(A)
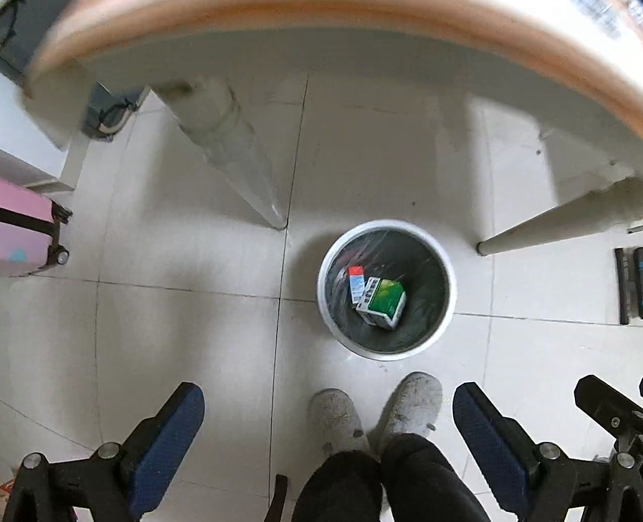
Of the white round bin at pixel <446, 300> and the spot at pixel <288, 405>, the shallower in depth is the white round bin at pixel <446, 300>.
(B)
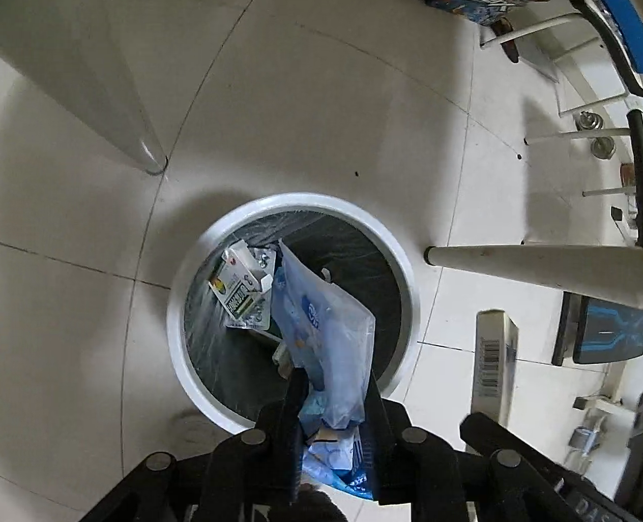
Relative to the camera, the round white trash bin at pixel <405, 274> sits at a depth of 0.30 meters.
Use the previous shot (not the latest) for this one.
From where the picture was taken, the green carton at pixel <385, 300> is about 0.63 meters away.
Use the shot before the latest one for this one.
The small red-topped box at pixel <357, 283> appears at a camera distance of 0.66 meters.
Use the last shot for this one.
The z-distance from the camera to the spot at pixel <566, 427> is 1.04 meters.
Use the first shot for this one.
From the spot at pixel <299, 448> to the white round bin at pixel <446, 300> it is 0.54 meters.
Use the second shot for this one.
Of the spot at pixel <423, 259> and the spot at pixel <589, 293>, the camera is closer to the spot at pixel <589, 293>.
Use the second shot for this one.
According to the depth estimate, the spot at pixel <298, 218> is 0.35 meters from the camera.
